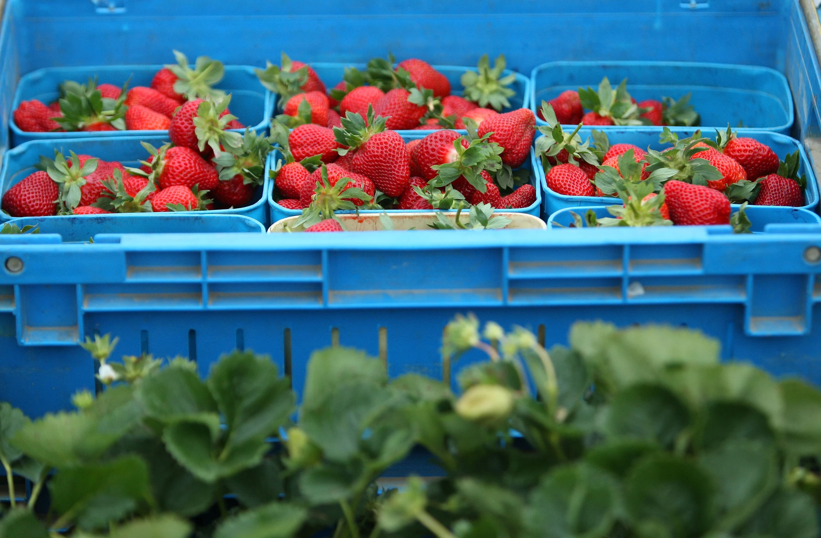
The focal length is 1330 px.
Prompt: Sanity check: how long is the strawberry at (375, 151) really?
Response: 2.5 inches

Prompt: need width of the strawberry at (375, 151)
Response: 1.5 inches

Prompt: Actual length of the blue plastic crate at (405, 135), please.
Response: 7.4 inches

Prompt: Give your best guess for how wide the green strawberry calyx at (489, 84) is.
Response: 1.6 inches

